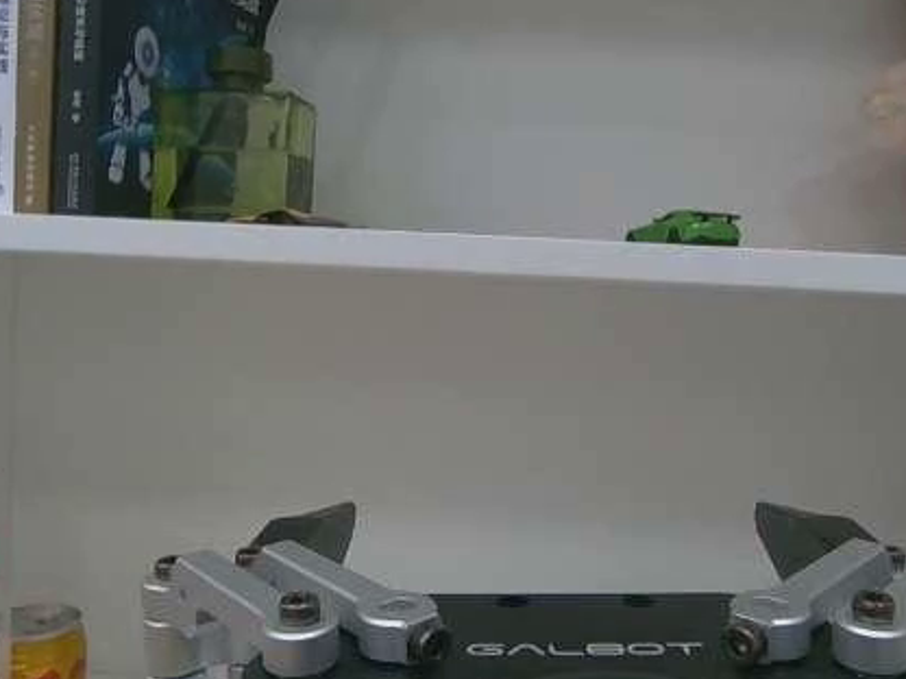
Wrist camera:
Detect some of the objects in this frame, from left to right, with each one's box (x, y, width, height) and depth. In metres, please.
- green glass diffuser bottle: [152, 44, 164, 176]; 0.525 m
- green toy car: [625, 209, 118, 37]; 0.465 m

